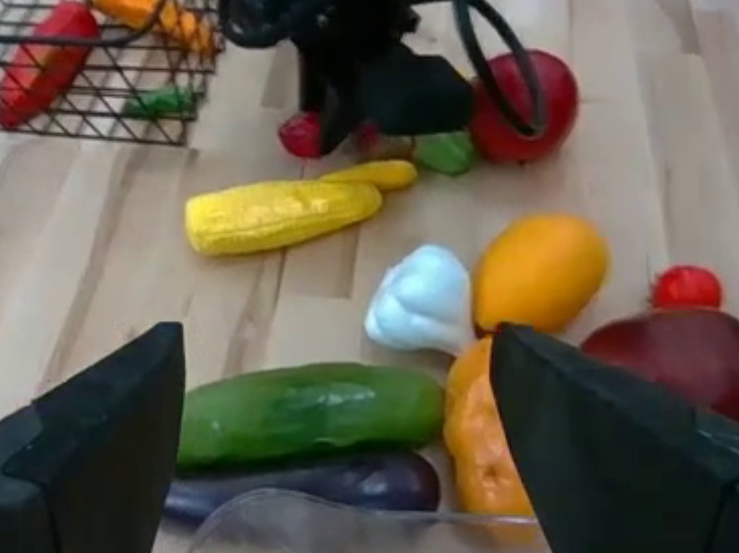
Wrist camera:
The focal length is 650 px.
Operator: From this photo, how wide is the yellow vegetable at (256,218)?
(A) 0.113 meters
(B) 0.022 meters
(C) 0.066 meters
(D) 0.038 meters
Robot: D
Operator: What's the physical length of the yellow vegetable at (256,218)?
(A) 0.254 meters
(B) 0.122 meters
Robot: B
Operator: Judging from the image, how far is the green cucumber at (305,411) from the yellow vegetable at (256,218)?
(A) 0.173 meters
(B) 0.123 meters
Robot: B
